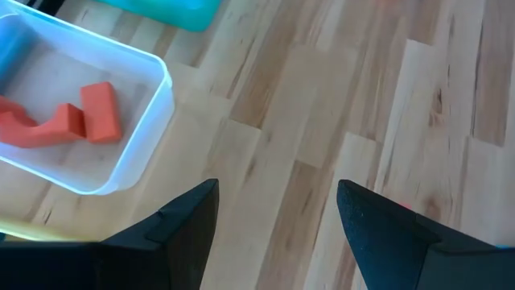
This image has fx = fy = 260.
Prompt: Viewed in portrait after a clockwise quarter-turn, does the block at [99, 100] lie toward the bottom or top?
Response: top

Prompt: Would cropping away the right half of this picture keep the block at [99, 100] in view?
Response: yes

